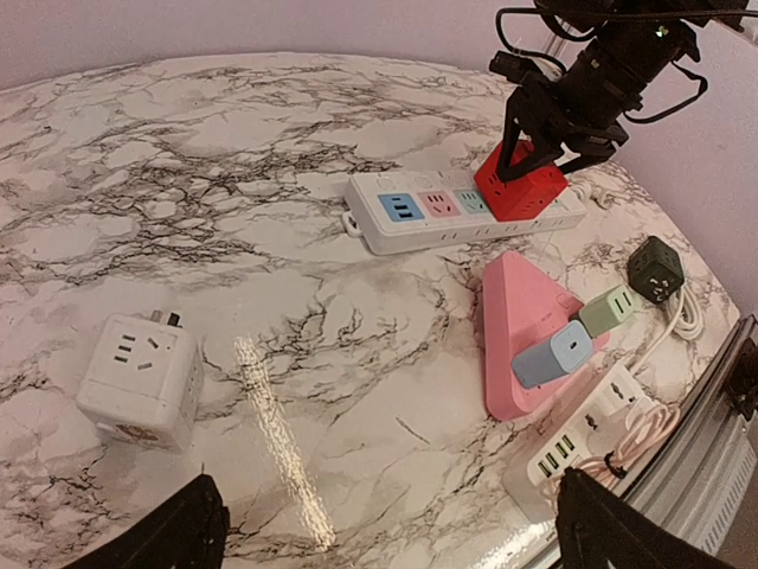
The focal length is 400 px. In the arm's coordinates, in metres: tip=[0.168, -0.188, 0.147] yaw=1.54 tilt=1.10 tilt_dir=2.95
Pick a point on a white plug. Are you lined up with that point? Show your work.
White plug: pixel (140, 388)
Spot straight below the gripper: (316, 527)
Offset right in the image ≈ -0.101 m
Offset up in the image ≈ 0.051 m
Image right, in the arm's axes = (cos(yaw), sin(yaw)) = (cos(1.54), sin(1.54)) = (0.031, 1.000)
Image up, in the arm's axes = (-sin(yaw), cos(yaw)) = (-1.000, 0.031)
Move = offset right · image right + offset up · image up = -0.101 · (0.031, 1.000) + 0.051 · (-1.000, 0.031) = (-0.054, -0.099) m
Target = tip + move = (0.168, -0.188) + (-0.054, -0.099) = (0.114, -0.287) m
Distance to move = √((-0.054)² + (-0.099)²) = 0.113 m
Lined up (within 0.02 m)? 0.113 ≥ 0.02, so no
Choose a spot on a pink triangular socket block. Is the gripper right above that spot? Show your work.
Pink triangular socket block: pixel (527, 307)
Spot straight below the gripper: (316, 527)
Offset right in the image ≈ 0.145 m
Offset up in the image ≈ 0.158 m
Image right, in the arm's axes = (cos(yaw), sin(yaw)) = (cos(1.54), sin(1.54)) = (0.031, 1.000)
Image up, in the arm's axes = (-sin(yaw), cos(yaw)) = (-1.000, 0.031)
Move = offset right · image right + offset up · image up = 0.145 · (0.031, 1.000) + 0.158 · (-1.000, 0.031) = (-0.154, 0.150) m
Target = tip + move = (0.168, -0.188) + (-0.154, 0.150) = (0.014, -0.038) m
Distance to move = √((-0.154)² + 0.150²) = 0.215 m
Lined up (within 0.02 m)? 0.215 ≥ 0.02, so no
